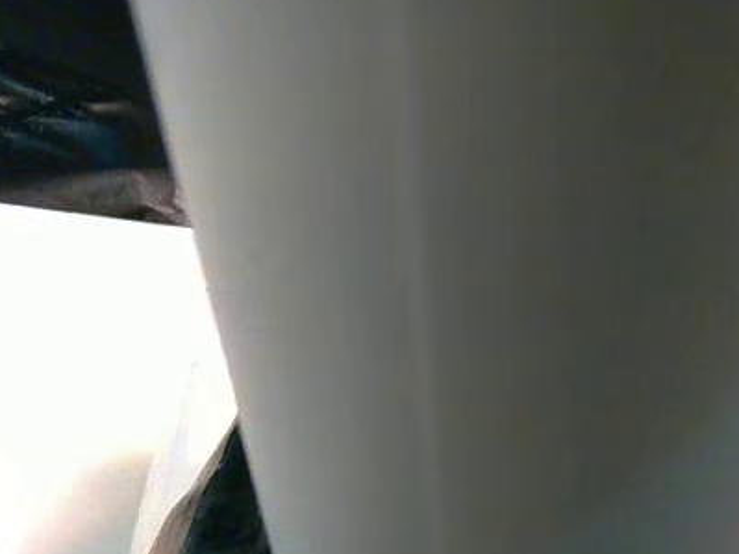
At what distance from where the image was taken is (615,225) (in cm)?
4.0

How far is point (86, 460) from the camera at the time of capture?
245 mm

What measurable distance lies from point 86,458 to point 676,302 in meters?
0.236

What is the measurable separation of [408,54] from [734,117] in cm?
1.7

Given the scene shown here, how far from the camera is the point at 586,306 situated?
0.042 meters

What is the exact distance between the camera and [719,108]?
37 mm

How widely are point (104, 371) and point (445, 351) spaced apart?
0.243m

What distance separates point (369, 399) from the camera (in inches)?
2.00

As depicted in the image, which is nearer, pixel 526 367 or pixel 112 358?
pixel 526 367

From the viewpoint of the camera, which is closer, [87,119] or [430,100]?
[430,100]

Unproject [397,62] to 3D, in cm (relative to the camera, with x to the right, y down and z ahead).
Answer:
(0.2, -1.1, 3.9)

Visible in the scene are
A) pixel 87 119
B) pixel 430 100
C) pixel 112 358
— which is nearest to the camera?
pixel 430 100

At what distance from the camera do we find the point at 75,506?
0.770ft

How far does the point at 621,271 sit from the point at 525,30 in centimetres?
1.4

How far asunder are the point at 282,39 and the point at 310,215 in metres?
0.010

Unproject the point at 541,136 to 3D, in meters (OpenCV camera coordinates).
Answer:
(0.009, -0.007, 0.039)

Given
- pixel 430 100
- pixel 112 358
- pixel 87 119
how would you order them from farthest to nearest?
pixel 87 119
pixel 112 358
pixel 430 100

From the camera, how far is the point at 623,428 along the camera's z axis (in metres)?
0.045

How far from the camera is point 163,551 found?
65 mm

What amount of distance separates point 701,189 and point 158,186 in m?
0.423

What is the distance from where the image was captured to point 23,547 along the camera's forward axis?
226 mm

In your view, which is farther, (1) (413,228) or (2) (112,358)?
(2) (112,358)

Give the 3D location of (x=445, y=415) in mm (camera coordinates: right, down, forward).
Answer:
(5, 9, 49)
